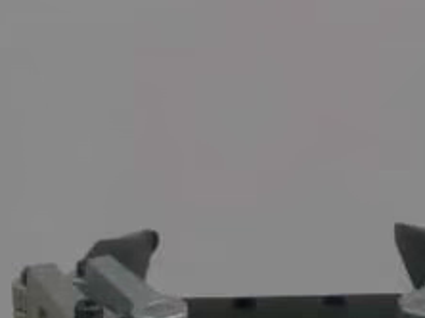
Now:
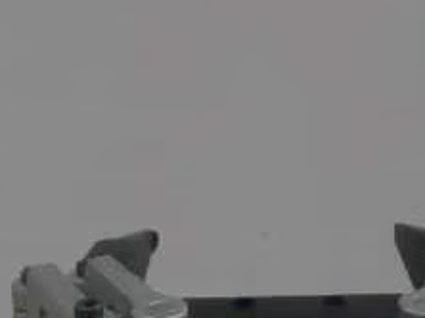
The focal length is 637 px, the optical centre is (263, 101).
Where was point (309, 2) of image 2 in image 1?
[416, 104]
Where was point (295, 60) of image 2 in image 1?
[401, 169]
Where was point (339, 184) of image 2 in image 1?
out of view
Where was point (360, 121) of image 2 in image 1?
out of view
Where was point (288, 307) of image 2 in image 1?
on the gripper
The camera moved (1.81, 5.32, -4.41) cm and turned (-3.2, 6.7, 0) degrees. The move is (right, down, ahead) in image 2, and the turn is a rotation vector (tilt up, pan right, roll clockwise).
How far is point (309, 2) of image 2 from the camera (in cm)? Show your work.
In image 1: (416, 104)
Lens distortion: small
Without the rotation = (416, 104) rotated by (3.2, -6.7, 0) degrees = (339, 69)
Parallax in y = 69 - 2 = 67 px
Pixels from centre = 69 - 101 = -32 px
Depth = (focal length * move down - pixels from centre * move ahead) / parallax = (637 * 5.32 - (-32) * (-4.41)) / 67 = (3388.84 - 141.12) / 67 = 3247.72 / 67 = 48.5 cm
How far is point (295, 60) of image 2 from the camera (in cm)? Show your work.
In image 1: (401, 169)
Lens distortion: small
Without the rotation = (401, 169) rotated by (3.2, -6.7, 0) degrees = (324, 132)
Parallax in y = 132 - 60 = 72 px
Pixels from centre = 132 - 101 = 31 px
Depth = (focal length * move down - pixels from centre * move ahead) / parallax = (637 * 5.32 - 31 * (-4.41)) / 72 = (3388.84 - (-136.71)) / 72 = 3525.55 / 72 = 49.0 cm
